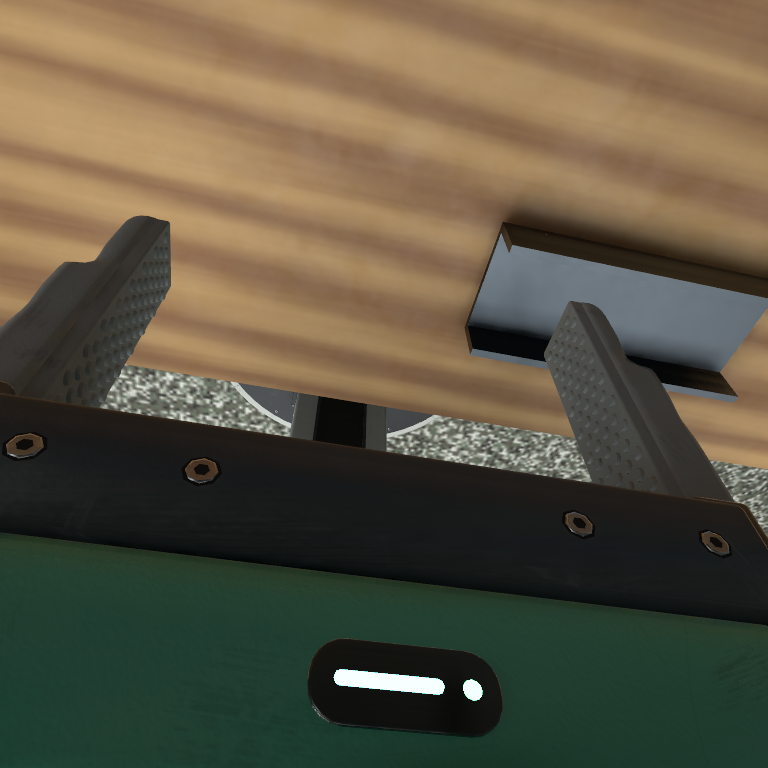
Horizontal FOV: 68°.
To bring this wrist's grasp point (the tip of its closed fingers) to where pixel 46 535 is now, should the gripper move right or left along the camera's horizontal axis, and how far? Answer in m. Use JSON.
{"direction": "left", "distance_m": 0.033}

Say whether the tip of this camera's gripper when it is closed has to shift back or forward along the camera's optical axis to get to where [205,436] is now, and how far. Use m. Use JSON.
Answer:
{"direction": "back", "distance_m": 0.087}

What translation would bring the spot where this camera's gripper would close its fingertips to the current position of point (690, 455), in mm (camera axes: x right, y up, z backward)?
(66, -41, 46)

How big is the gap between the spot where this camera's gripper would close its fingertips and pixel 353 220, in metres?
0.254

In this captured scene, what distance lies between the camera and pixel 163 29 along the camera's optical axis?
0.329 m

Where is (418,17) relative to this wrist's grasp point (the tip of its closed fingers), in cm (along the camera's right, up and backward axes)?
(2.3, 18.3, -16.3)

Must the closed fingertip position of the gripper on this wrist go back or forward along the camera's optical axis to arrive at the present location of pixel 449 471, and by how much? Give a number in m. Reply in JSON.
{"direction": "back", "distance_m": 0.082}

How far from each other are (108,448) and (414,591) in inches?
1.62

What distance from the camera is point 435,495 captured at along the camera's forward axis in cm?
7.7

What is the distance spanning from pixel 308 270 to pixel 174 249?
97mm

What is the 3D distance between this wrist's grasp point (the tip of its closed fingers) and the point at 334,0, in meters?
0.247

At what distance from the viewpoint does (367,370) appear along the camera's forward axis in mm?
482

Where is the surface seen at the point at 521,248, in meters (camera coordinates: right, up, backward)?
(0.090, 0.088, -0.373)

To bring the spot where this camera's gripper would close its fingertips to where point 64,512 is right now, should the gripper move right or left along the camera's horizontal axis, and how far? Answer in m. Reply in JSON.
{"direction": "left", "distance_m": 0.032}

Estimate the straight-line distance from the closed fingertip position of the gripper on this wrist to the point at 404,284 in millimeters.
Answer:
274

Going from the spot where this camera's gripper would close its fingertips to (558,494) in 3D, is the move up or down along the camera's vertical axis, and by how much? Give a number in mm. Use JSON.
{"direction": "down", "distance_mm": 42}

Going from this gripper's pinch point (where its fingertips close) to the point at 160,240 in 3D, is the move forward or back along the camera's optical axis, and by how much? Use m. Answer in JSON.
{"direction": "back", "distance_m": 0.020}

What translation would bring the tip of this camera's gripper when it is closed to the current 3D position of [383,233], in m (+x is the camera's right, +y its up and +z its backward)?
(0.003, 0.081, -0.244)

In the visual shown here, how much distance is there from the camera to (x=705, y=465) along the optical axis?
0.379ft

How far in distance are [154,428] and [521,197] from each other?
14.34 inches
